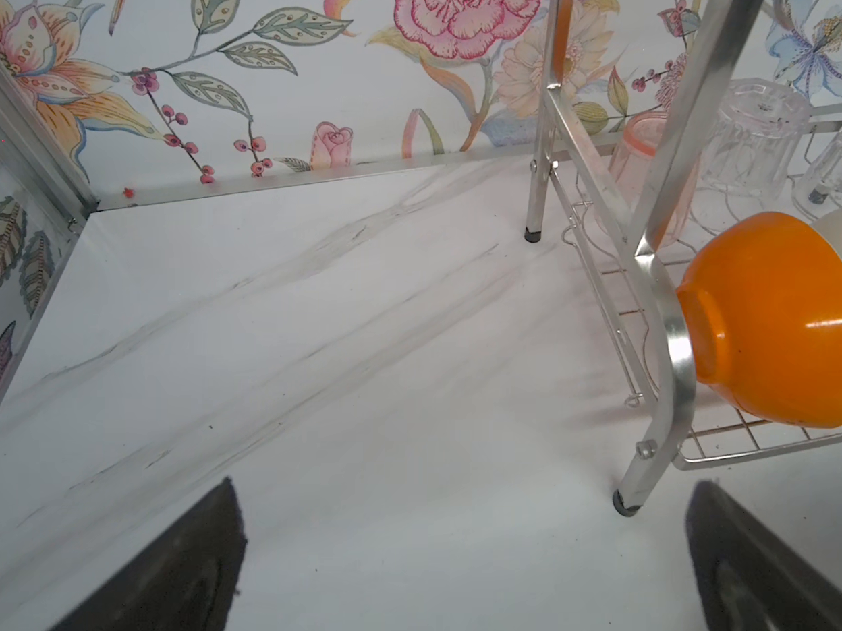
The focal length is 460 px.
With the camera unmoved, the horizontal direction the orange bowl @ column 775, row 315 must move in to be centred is left.
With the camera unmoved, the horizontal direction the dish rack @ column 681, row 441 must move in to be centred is left.
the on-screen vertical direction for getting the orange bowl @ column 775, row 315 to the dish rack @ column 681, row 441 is down
